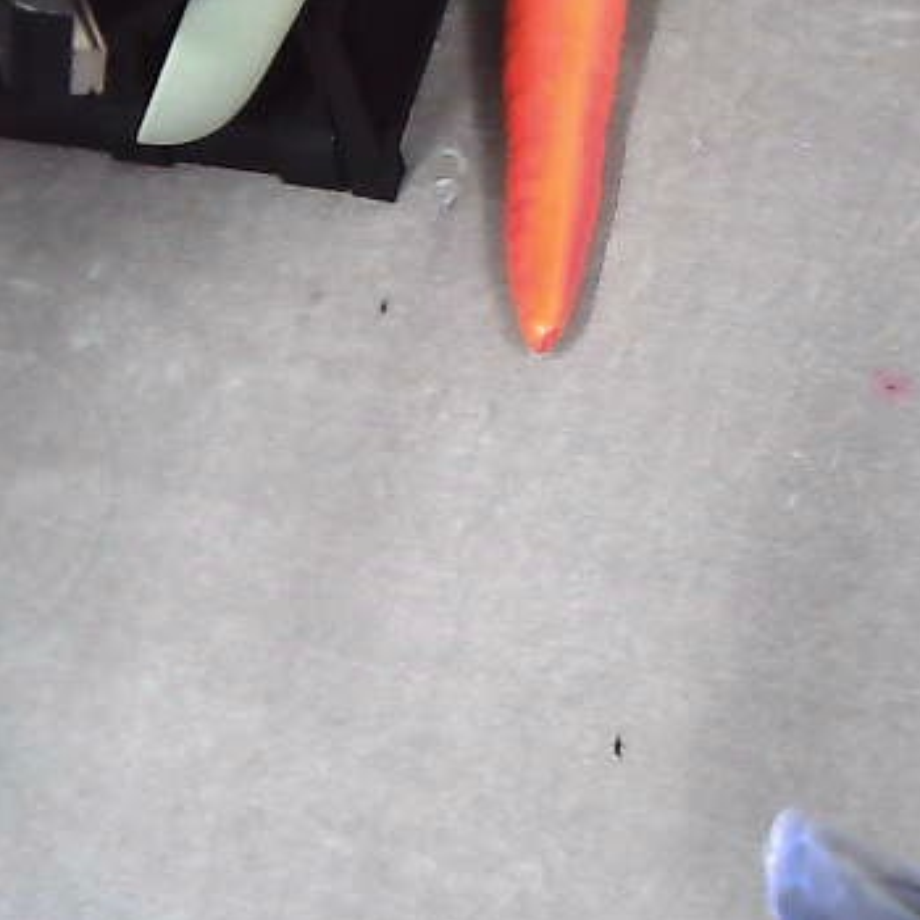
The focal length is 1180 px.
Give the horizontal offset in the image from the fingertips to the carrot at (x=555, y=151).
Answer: 57 mm to the right.
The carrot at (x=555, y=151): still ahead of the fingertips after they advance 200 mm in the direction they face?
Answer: Yes.
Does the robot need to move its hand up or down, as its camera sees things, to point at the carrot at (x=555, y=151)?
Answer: Up.
